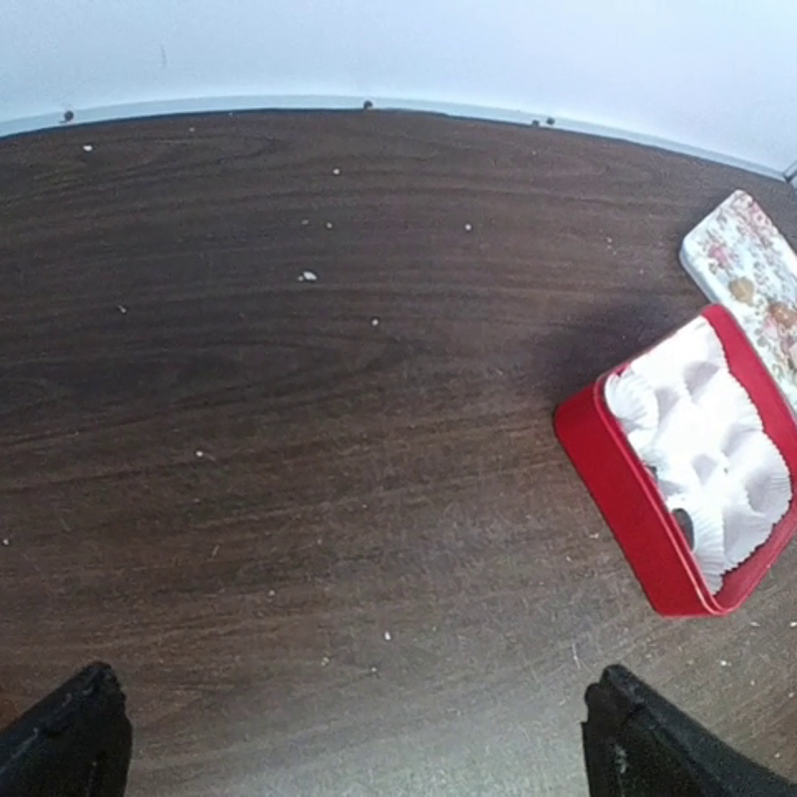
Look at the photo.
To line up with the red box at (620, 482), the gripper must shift right.
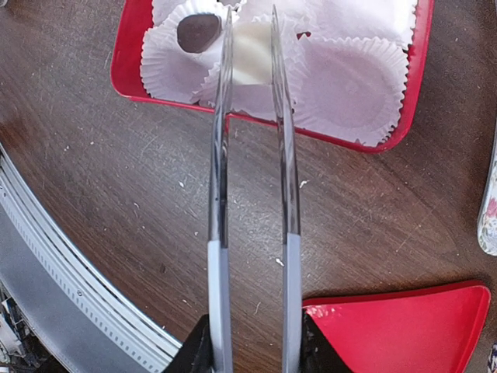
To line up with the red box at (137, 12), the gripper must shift left.
